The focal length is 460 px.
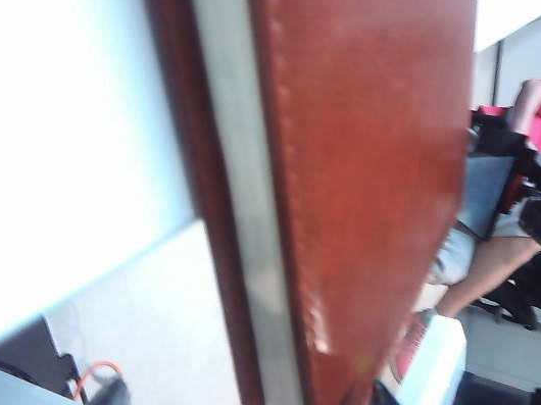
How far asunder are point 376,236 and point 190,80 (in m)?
0.056

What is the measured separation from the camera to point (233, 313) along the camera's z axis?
0.288 feet

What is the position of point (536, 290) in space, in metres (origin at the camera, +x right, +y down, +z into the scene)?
(1.380, 0.456, 2.354)

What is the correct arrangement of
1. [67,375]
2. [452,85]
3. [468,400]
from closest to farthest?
[452,85], [468,400], [67,375]

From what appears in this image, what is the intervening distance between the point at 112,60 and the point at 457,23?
10.9 cm

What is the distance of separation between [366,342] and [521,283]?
265.3cm

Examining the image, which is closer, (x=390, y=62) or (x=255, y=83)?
(x=255, y=83)

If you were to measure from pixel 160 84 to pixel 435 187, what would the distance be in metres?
0.100

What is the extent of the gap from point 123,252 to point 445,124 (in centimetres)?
10.9

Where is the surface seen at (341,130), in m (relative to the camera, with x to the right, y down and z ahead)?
(0.012, -0.013, 0.081)

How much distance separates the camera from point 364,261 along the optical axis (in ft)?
0.332

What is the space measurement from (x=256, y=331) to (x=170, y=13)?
2.28 inches

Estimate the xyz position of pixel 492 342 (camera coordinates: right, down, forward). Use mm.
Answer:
(1291, 814, 2642)

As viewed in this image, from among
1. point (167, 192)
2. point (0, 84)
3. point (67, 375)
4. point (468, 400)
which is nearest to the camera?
point (0, 84)

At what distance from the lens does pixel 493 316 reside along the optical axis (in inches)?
107.45

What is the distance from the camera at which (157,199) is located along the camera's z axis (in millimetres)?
78

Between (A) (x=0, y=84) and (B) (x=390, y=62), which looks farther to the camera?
(B) (x=390, y=62)

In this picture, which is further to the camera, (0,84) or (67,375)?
(67,375)

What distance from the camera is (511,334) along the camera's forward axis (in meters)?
2.667

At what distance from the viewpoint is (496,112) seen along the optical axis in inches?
62.55

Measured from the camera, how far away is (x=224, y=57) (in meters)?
0.066

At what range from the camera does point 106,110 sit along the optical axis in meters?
0.067

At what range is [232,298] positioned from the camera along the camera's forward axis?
8.6 centimetres
